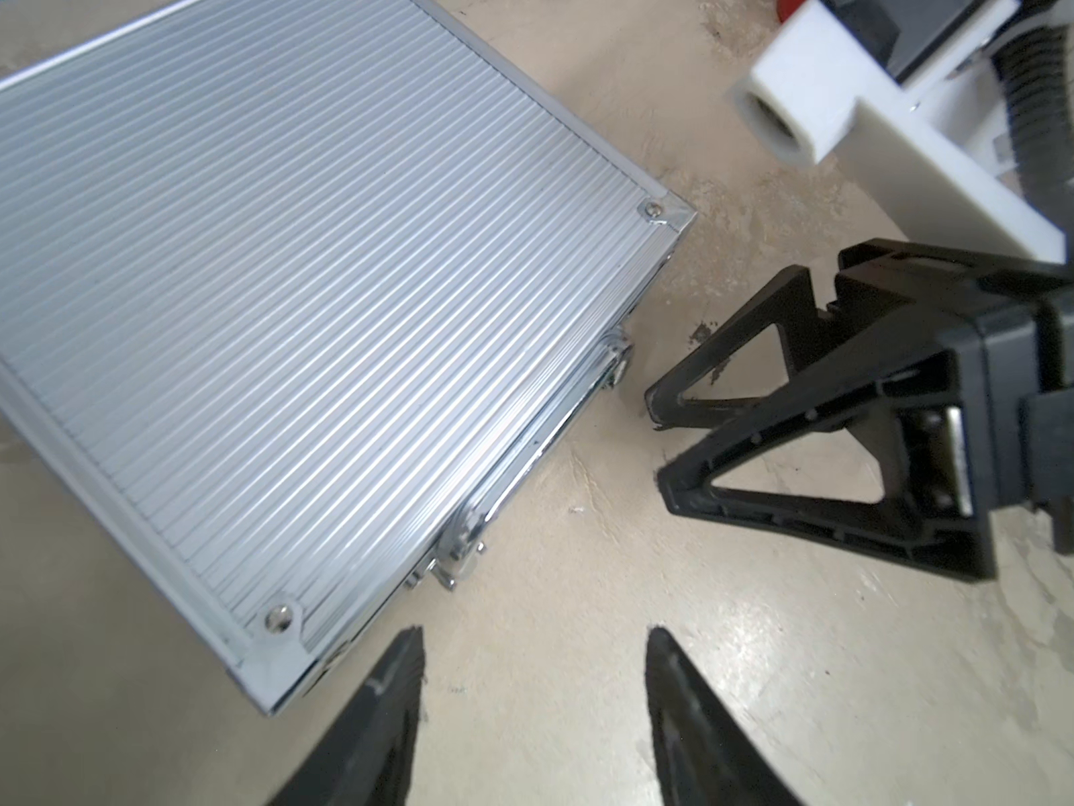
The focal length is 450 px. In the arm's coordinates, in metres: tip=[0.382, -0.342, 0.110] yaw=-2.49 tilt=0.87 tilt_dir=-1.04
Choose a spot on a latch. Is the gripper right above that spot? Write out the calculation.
Latch: at (462, 551)
Spot straight below the gripper: (508, 623)
Gap right in the picture ≈ -0.019 m
Gap up in the picture ≈ 0.022 m
Picture right, in the arm's axes = (cos(yaw), sin(yaw)) = (cos(-2.49), sin(-2.49)) = (-0.795, -0.606)
Picture up, in the arm's axes = (-sin(yaw), cos(yaw)) = (0.606, -0.795)
Move = gap right × picture right + gap up × picture up = -0.019 × (-0.795, -0.606) + 0.022 × (0.606, -0.795) = (0.028, -0.006) m
Goal = tip + move = (0.382, -0.342) + (0.028, -0.006) = (0.410, -0.348) m
Length of the move = √(0.028² + (-0.006)²) = 0.029 m
Lined up (within 0.02 m)? 0.029 ≥ 0.02, so no
